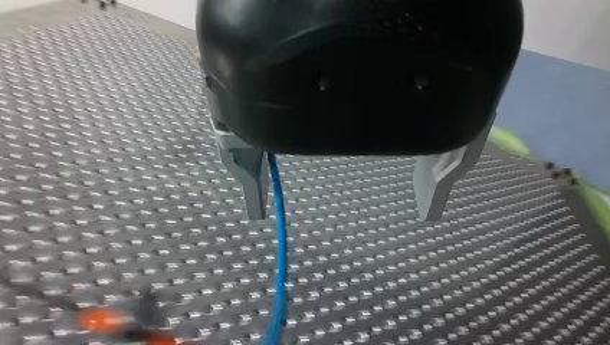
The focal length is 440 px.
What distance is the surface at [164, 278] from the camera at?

Estimated at 28.5 cm.

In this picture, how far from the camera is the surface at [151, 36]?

Maybe 62.1 cm.

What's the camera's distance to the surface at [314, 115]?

8.6 cm from the camera.

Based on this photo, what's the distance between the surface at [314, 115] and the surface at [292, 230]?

~28.4 cm

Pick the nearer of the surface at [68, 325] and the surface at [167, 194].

The surface at [68, 325] is closer.

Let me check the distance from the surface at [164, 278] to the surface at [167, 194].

My estimate is 8.8 cm.

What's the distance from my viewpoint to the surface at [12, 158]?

Approximately 33.3 cm.

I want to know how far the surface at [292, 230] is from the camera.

Looks like 36.5 cm.

